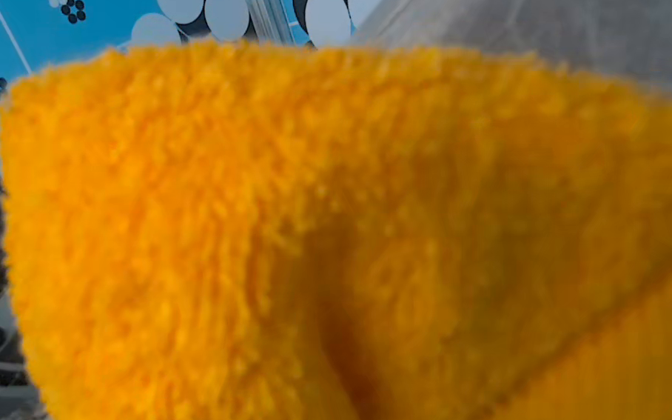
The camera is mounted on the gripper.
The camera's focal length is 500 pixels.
foreground pick, the spot at (151, 25) vs the spot at (140, 308): the spot at (140, 308)
the cloth located at (257, 295) distance to camera: 5 centimetres
the spot at (314, 381) depth estimate: 5 centimetres
the spot at (501, 84) z-depth: 6 centimetres
Euclidean the spot at (297, 201)–the cloth located at (257, 295): 1 centimetre
the spot at (242, 118) range from camera: 5 centimetres
